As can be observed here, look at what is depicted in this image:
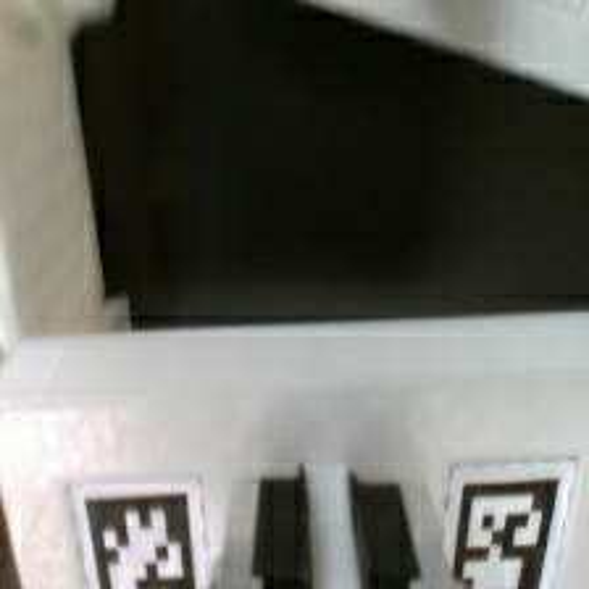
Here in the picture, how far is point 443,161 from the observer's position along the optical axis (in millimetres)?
140

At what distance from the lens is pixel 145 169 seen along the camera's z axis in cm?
13.9

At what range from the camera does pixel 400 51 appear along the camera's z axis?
0.433 feet

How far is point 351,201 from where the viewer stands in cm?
14.3

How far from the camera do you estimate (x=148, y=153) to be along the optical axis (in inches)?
5.43

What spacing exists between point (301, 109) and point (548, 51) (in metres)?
0.078

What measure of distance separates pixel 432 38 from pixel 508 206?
0.044 m

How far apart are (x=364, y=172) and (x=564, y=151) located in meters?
0.067

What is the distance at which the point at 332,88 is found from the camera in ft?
0.440

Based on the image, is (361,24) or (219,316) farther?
(219,316)

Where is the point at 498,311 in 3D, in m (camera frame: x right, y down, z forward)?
(0.073, 0.004, 0.153)

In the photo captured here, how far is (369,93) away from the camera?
0.135 meters

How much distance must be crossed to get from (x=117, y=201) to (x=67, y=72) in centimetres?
2.7

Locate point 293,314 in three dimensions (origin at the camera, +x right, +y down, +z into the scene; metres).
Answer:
(-0.002, 0.005, 0.152)

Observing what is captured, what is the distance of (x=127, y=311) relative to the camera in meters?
0.150
